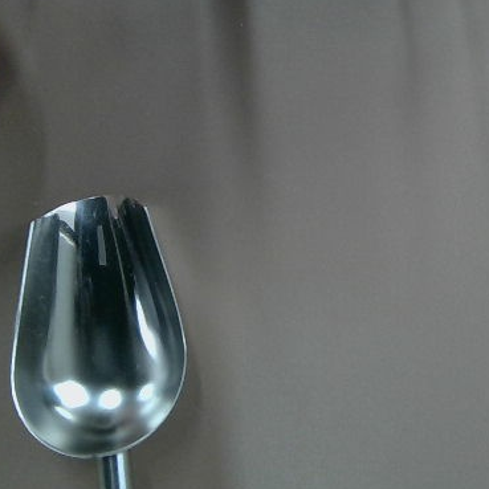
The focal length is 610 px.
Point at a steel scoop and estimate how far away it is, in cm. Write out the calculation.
Pixel: (102, 322)
Opposite edges: (89, 458), (115, 199)
Size in pixels = sqrt((115 - 89)^2 + (458 - 199)^2) = 260 px
Real size ≈ 14.6 cm
Depth = focal length * real size / size in pixels = 610 * 14.6 / 260 = 34.3 cm
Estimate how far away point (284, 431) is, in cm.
38.1
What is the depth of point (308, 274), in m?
0.389
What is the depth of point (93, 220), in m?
0.370
